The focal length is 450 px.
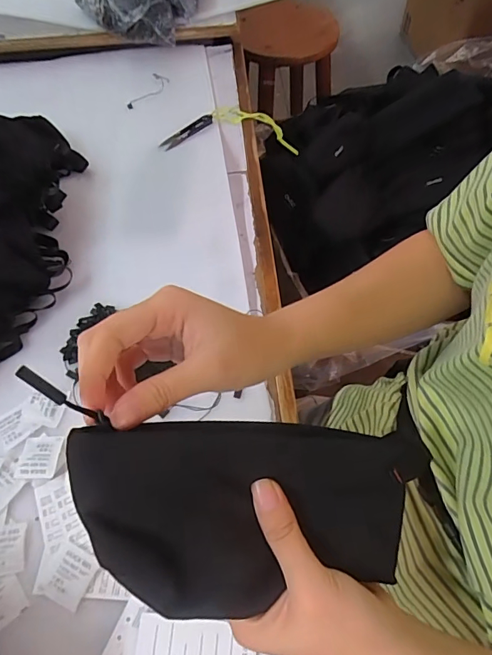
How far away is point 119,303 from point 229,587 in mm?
365

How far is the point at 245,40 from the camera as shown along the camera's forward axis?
1.062 m

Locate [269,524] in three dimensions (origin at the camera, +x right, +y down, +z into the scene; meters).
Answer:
(0.012, 0.103, 0.234)

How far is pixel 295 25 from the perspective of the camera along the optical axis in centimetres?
112.4

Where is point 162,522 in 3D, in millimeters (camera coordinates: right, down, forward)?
(-39, 91, 210)

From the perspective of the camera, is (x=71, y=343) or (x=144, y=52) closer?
(x=71, y=343)

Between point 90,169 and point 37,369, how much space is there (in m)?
0.315

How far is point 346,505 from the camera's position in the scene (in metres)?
0.255

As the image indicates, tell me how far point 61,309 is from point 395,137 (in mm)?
658

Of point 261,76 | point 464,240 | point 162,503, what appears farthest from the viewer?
point 261,76

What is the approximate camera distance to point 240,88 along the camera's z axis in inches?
29.41

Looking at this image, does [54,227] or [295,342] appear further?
[54,227]

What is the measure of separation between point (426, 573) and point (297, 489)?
0.447 feet

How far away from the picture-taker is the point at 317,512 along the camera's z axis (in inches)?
9.66

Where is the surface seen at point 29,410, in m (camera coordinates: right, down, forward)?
(-0.215, 0.083, 0.447)

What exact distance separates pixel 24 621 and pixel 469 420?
1.224 feet

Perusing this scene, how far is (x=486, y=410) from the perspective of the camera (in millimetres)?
273

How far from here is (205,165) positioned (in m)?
0.631

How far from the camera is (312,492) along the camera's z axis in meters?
0.248

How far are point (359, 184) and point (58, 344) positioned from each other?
1.962 feet

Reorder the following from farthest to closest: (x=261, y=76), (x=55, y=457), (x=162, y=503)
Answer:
(x=261, y=76) → (x=55, y=457) → (x=162, y=503)

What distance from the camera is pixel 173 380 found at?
22.9 centimetres

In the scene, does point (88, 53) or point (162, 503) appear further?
point (88, 53)
